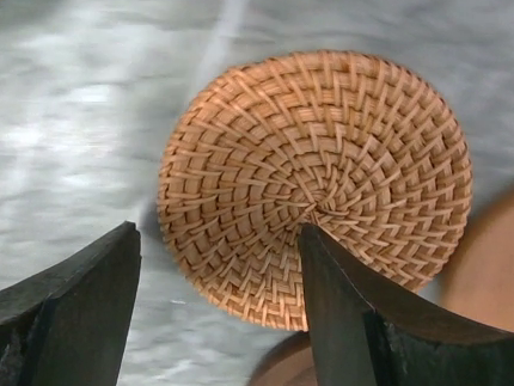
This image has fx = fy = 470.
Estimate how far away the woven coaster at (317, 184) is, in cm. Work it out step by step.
Real size ≈ 9.6 cm
Edges: (164, 237), (461, 129)
Size in pixels = √((461 − 164)² + (237 − 129)²) = 316 px
Distance = focal length × real size / size in pixels = 470 × 9.6 / 316 = 14.3 cm
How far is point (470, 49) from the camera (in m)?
0.136
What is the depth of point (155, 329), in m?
0.173
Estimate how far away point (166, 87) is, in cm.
13.9
